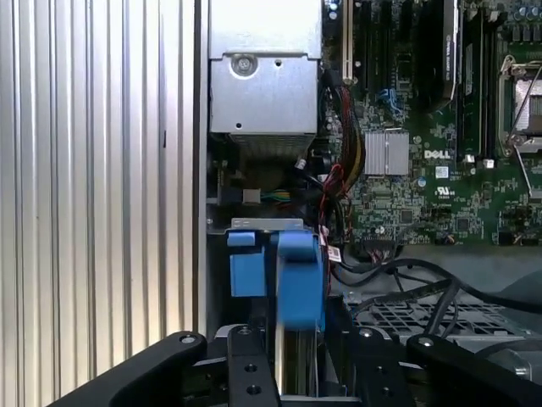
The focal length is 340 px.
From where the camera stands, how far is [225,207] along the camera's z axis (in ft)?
0.740

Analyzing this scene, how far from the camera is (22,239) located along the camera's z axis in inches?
14.08

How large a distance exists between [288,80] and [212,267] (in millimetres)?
122

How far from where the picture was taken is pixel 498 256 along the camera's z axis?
0.351 m

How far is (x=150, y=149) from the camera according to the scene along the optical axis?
14.10 inches

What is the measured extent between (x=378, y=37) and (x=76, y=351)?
0.453 m

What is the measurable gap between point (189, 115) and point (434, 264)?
30.2 cm

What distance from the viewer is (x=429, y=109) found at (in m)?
0.300

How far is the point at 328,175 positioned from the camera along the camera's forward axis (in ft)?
0.942

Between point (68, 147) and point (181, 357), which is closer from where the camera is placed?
point (181, 357)

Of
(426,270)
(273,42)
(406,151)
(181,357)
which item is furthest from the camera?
(426,270)

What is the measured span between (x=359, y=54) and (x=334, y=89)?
93 millimetres

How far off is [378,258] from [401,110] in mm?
150

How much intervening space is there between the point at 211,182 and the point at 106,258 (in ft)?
0.689

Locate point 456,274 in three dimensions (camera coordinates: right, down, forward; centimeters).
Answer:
(19.6, 7.0, 35.1)

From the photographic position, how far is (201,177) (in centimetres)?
19.2

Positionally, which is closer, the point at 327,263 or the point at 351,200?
the point at 327,263

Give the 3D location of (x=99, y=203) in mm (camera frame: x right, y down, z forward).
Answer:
(-182, -4, 356)

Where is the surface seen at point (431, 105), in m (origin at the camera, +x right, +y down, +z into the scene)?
(0.142, -0.090, 0.293)

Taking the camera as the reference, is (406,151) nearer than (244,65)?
No

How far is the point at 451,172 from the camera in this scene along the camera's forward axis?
33.8cm

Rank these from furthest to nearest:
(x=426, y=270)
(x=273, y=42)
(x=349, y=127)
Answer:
(x=426, y=270) → (x=349, y=127) → (x=273, y=42)

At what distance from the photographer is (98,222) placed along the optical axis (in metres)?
0.356
